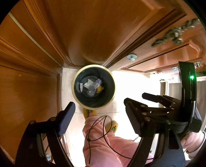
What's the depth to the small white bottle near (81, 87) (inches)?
about 23.7 inches
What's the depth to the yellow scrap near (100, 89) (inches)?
about 24.9 inches
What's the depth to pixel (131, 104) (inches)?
about 4.0 inches
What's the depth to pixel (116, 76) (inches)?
about 27.4 inches
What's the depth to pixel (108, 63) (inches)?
about 17.7 inches
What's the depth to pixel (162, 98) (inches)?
about 4.4 inches
